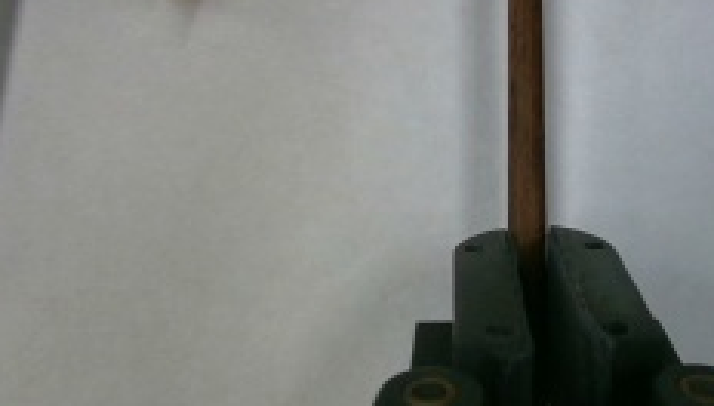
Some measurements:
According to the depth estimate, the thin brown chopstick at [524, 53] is 10.7 cm from the camera.
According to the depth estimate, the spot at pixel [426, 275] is 11.7 cm from the camera.
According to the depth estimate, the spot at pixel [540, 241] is 9.6 cm from the camera.
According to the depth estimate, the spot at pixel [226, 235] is 12.4 cm from the camera.
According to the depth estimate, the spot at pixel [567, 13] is 12.2 cm from the camera.
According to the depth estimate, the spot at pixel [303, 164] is 12.5 cm from the camera.
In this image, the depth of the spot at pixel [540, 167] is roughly 10.9 cm.
